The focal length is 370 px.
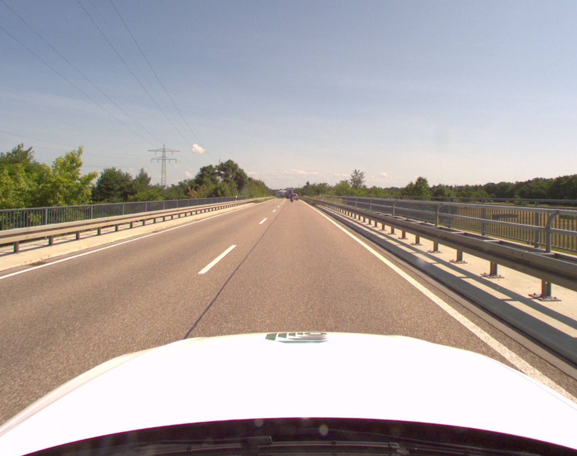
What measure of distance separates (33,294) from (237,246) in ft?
17.9

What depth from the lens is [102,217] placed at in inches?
513

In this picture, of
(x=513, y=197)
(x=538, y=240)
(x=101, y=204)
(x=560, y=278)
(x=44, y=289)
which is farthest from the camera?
(x=101, y=204)

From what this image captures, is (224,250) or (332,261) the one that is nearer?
(332,261)

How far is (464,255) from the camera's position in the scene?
8.27 m

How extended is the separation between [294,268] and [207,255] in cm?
275

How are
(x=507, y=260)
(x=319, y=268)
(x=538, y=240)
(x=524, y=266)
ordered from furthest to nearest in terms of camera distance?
(x=538, y=240) → (x=319, y=268) → (x=507, y=260) → (x=524, y=266)

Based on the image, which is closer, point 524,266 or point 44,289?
point 524,266

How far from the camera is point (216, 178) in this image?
2860 inches

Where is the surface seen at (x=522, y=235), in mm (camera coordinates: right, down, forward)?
(6189, 169, 9968)

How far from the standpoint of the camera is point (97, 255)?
9.64m

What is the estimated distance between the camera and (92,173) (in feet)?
62.4

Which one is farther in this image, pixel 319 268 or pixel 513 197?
pixel 513 197

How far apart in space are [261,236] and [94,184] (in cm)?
1259

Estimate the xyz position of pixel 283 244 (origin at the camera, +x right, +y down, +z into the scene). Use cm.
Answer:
(-16, 47, 1105)

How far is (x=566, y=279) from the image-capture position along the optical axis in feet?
13.8

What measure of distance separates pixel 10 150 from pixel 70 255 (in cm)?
3554

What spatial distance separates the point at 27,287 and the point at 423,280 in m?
6.68

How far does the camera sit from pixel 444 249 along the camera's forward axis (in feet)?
30.3

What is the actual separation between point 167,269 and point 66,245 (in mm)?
5076

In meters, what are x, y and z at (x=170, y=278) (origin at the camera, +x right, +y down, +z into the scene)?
(-2.14, 0.88, 6.87)

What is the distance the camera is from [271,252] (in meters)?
9.71

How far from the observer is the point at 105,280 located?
270 inches
